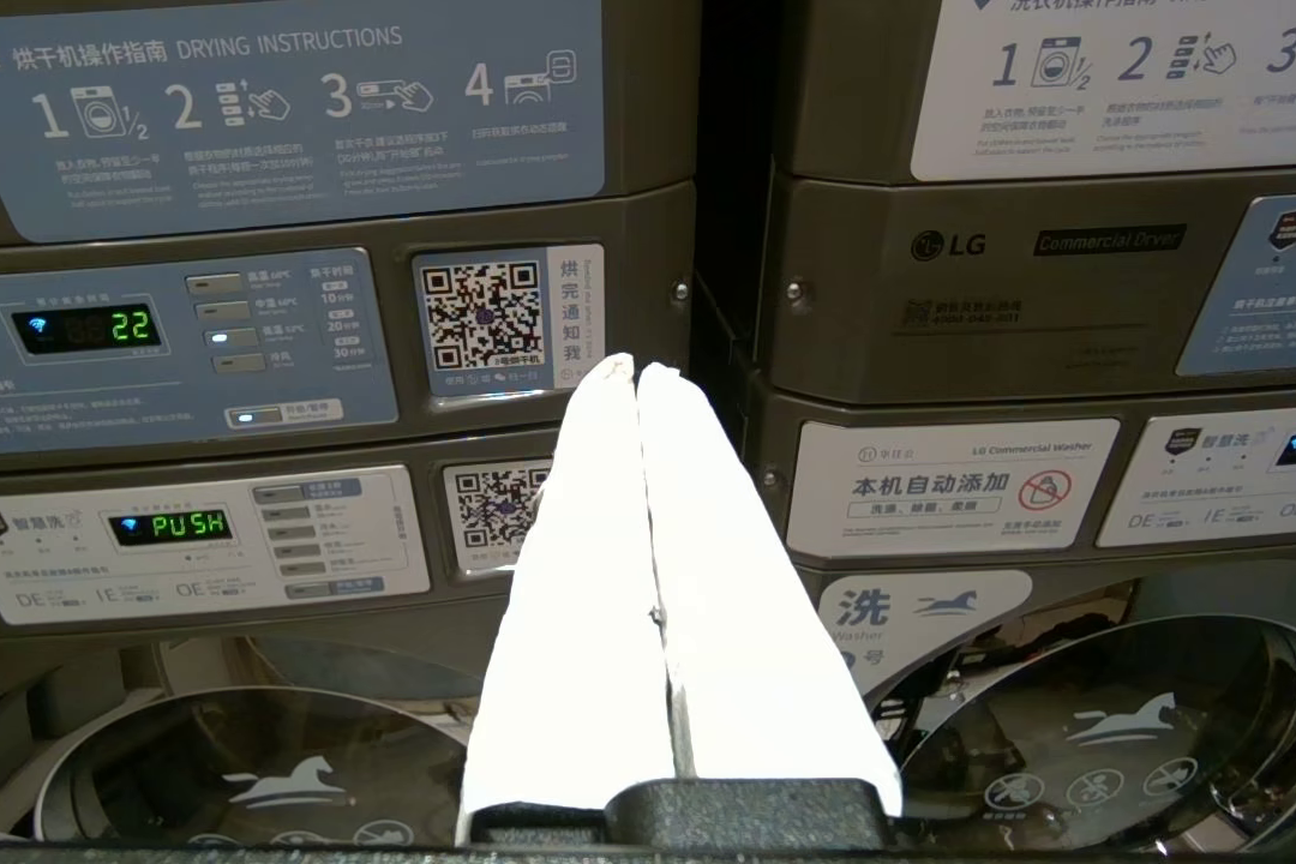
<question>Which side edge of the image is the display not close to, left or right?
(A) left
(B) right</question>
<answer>(B) right</answer>
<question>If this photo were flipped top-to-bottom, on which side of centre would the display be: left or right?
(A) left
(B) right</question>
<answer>(A) left</answer>
